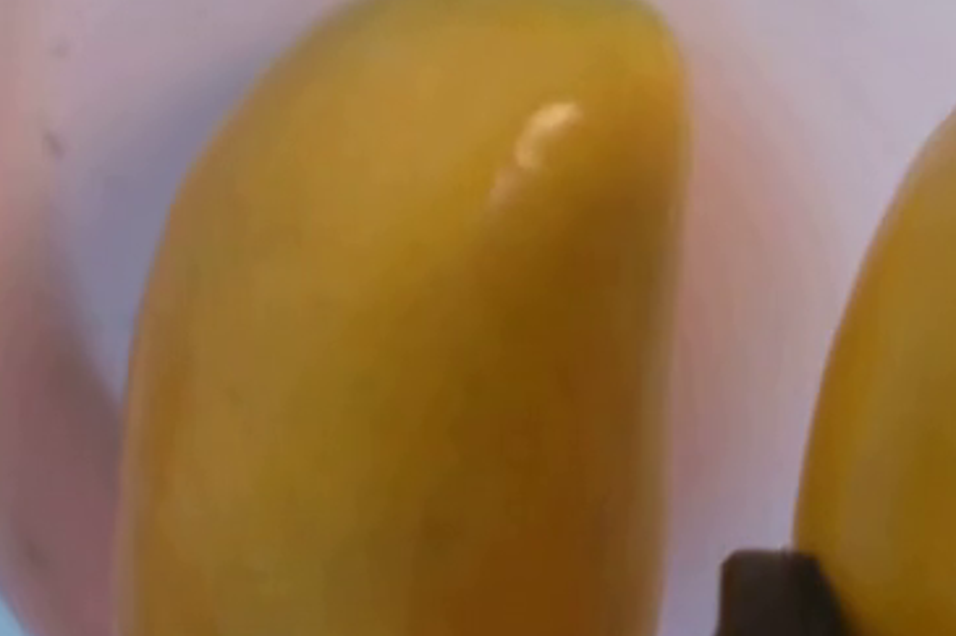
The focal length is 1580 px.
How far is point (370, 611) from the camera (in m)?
0.176
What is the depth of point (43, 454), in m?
0.235
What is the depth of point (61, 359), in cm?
23.2
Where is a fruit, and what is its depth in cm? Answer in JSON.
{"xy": [391, 475], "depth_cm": 17.1}
